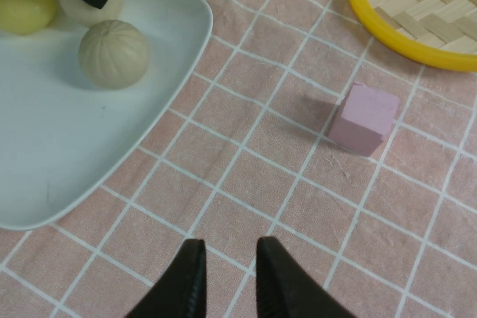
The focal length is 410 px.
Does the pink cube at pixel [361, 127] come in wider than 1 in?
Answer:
yes
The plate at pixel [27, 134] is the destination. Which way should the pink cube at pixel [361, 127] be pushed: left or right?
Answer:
left
